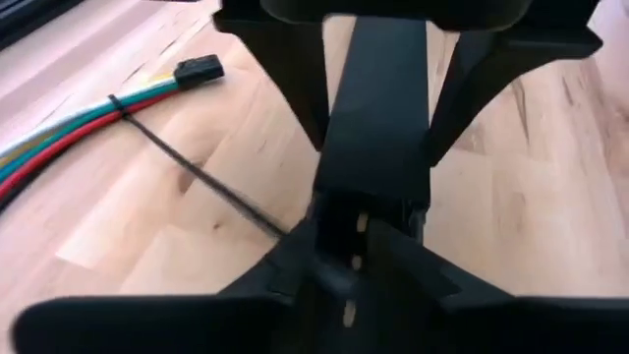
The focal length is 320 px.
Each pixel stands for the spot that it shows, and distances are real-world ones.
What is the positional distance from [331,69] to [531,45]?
19.4 cm

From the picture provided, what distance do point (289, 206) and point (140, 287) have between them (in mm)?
87

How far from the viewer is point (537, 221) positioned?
0.603 ft

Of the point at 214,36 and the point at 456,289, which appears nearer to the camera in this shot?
the point at 456,289

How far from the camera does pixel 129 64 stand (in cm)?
26.8

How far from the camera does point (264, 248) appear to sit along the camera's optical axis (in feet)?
0.56

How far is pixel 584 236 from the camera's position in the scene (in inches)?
7.03

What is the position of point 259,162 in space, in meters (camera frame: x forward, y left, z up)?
(0.207, 0.037, 0.011)

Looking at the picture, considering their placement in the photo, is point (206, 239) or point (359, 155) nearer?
point (359, 155)

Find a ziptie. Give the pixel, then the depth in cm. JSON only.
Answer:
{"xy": [223, 191], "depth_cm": 19.3}

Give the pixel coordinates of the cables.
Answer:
[68,133]

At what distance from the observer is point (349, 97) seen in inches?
6.45

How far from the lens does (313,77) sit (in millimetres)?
127

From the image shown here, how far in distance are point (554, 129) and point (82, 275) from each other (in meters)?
0.31

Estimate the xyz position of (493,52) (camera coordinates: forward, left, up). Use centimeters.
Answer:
(9.6, -5.4, 3.9)

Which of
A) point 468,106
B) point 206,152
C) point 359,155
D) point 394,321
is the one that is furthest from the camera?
point 206,152

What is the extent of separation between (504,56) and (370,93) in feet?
0.25

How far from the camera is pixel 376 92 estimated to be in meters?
0.17

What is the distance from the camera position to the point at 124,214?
182 mm
